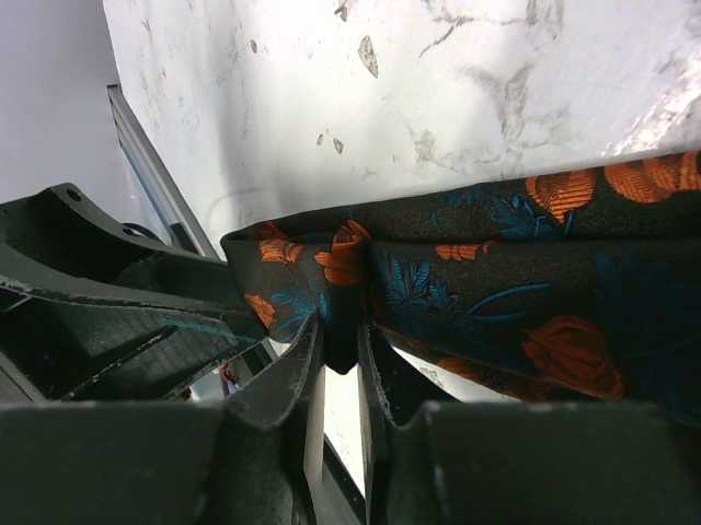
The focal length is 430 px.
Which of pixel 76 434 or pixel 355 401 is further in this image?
pixel 355 401

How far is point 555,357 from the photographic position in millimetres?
89

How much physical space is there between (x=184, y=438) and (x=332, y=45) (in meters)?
0.13

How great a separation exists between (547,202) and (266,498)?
0.07 m

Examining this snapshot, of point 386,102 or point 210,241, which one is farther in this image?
point 210,241

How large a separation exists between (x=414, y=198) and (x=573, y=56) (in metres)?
0.05

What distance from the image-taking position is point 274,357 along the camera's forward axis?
0.31 m

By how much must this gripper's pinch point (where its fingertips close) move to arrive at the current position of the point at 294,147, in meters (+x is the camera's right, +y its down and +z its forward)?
(-0.020, -0.068, 0.023)

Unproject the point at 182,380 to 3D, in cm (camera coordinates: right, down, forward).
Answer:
(-6.8, 4.8, 17.6)

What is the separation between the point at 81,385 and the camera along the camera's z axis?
16.3 centimetres

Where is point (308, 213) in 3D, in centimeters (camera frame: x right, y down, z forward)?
(-1.5, -1.9, 16.6)

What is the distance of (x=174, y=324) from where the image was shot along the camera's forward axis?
0.17 m

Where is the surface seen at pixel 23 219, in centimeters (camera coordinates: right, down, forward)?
(-14.9, -2.0, 19.4)

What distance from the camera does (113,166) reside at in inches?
22.49

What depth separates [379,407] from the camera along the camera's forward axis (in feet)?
0.23

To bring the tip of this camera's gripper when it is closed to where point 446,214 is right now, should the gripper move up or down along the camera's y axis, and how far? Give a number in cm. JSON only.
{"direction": "up", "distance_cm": 3.3}

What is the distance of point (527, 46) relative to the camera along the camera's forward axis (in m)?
0.08

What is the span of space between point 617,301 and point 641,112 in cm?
3.3

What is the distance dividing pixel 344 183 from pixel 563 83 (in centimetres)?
8.3

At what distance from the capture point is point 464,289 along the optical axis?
10.1 cm

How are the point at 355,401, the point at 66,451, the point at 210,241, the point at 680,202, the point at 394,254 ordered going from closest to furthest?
the point at 66,451
the point at 680,202
the point at 394,254
the point at 355,401
the point at 210,241

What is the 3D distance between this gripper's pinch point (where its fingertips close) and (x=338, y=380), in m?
0.08

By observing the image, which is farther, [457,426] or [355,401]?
[355,401]

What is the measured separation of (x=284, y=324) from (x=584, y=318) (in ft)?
0.35

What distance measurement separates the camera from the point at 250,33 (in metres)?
0.17

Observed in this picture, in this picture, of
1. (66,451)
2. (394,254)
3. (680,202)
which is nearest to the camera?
(66,451)

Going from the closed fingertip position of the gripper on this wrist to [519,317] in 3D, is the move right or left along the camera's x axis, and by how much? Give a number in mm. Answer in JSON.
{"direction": "right", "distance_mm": 39}
